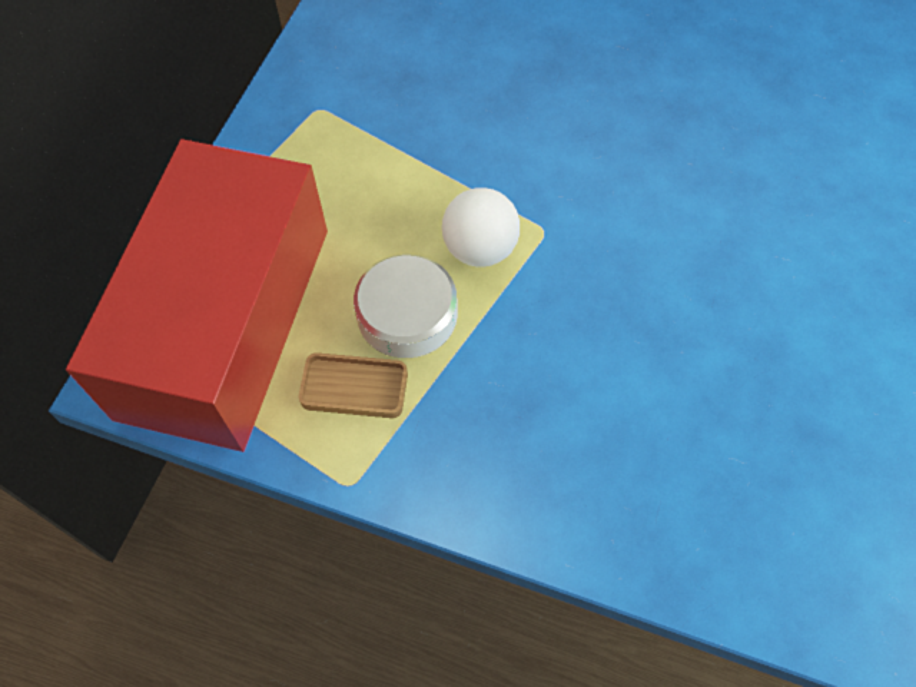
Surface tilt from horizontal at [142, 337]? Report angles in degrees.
0 deg

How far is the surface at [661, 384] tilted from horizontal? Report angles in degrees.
0 deg

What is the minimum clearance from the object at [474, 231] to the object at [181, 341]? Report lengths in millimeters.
105 millimeters

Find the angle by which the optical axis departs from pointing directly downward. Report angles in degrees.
28 deg

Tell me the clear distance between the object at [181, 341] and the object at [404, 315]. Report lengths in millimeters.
50 millimeters

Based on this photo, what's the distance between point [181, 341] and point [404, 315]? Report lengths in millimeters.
176 millimeters

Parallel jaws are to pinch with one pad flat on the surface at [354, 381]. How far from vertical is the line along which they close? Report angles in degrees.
0 deg

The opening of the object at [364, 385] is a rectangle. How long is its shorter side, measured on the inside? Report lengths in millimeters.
41 millimeters

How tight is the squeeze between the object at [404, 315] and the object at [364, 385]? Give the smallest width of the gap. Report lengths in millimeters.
5 millimeters

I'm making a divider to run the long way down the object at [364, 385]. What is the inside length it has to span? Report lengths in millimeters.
78 millimeters

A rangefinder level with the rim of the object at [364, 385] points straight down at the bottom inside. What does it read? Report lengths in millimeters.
8 millimeters

